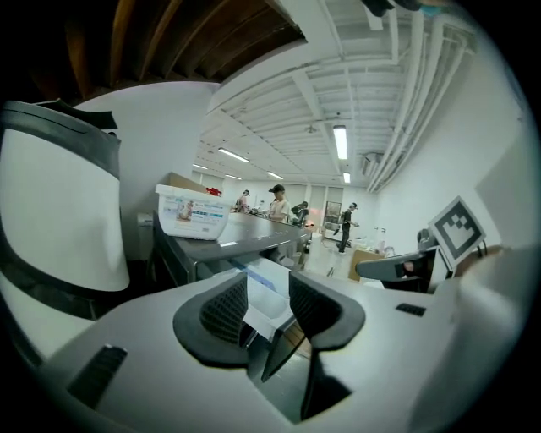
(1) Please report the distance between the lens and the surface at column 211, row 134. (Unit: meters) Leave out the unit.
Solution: 2.80
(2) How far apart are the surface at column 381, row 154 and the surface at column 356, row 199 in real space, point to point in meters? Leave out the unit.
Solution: 2.04
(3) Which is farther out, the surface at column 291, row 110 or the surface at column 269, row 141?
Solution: surface at column 269, row 141
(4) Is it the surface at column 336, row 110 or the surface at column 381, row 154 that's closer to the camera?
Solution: surface at column 336, row 110
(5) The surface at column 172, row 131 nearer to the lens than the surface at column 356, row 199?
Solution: Yes
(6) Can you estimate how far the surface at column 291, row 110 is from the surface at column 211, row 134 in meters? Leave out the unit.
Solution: 2.12
